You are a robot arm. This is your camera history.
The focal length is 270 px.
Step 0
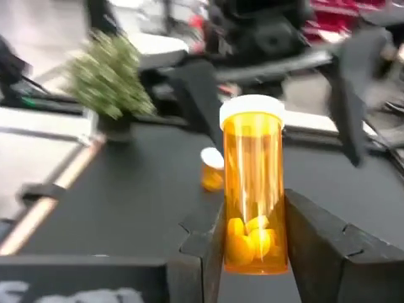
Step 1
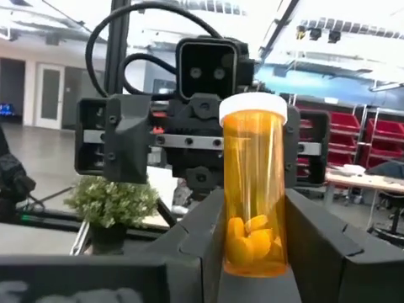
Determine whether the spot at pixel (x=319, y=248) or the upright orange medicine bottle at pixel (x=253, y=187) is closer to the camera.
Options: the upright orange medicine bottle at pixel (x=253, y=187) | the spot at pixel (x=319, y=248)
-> the spot at pixel (x=319, y=248)
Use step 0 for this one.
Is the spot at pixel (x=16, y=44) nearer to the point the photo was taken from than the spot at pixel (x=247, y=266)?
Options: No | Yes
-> No
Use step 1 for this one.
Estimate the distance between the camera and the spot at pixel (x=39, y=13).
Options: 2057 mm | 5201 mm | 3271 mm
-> 5201 mm
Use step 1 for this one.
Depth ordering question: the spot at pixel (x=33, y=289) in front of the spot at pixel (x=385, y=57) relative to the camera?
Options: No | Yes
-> Yes
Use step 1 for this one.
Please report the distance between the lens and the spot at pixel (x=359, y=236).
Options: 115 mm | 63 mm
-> 63 mm
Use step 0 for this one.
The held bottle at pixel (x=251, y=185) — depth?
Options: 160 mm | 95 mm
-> 95 mm
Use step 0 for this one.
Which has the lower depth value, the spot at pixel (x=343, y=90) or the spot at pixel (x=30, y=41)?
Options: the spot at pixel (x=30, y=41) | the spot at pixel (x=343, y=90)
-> the spot at pixel (x=343, y=90)
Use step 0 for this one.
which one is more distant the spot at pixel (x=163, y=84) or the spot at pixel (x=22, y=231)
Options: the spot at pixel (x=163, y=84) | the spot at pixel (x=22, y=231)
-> the spot at pixel (x=22, y=231)
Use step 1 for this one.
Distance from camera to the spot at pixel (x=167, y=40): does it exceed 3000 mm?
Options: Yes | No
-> Yes
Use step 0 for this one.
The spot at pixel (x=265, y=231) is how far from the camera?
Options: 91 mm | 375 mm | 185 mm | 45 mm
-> 91 mm
